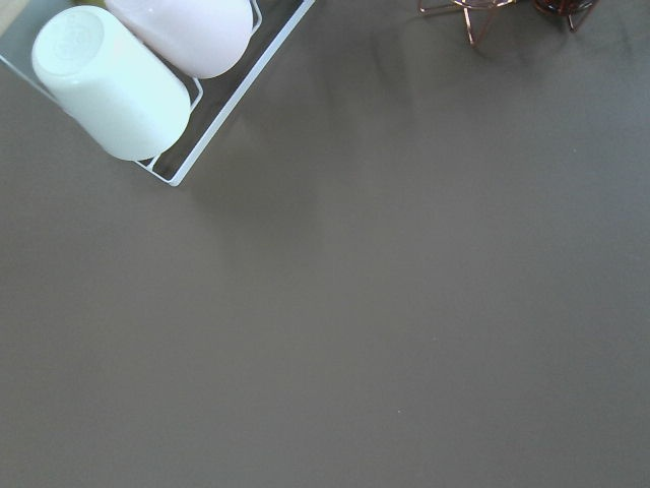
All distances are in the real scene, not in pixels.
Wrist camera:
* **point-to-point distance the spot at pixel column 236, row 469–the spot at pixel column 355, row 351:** 13.6 cm
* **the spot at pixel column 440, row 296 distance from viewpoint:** 39.4 cm
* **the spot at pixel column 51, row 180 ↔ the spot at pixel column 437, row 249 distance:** 35.3 cm
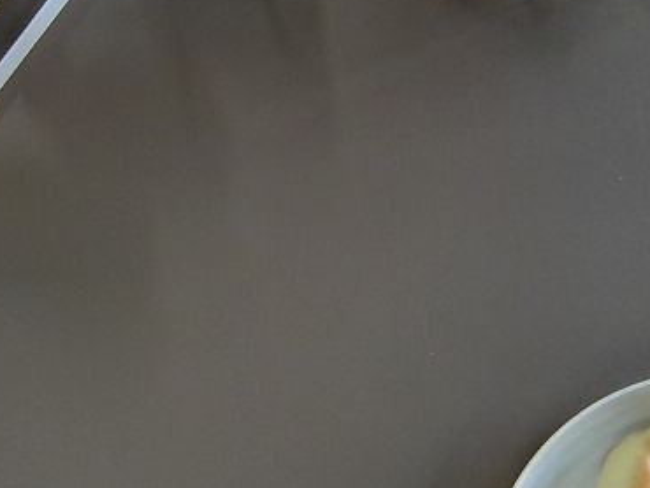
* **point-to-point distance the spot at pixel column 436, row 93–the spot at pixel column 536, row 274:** 9.9 cm
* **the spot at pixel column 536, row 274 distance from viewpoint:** 39.2 cm
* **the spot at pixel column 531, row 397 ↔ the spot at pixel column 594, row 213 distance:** 9.2 cm
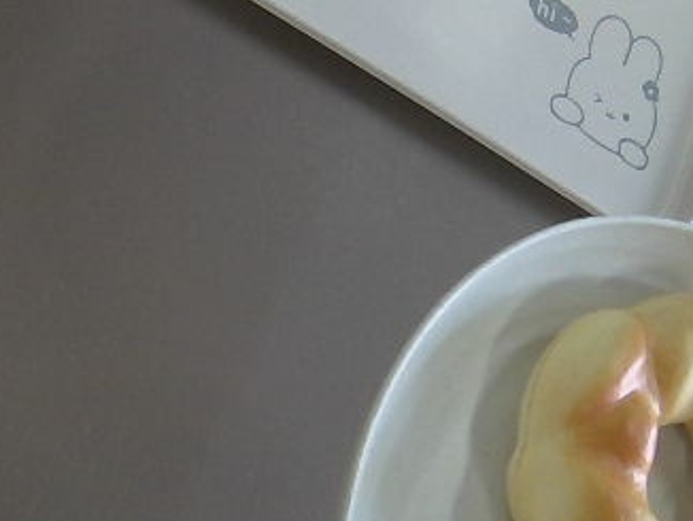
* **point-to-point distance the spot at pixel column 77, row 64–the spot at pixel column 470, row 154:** 17.3 cm
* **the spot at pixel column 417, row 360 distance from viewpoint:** 16.9 cm
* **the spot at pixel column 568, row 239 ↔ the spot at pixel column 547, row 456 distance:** 4.0 cm
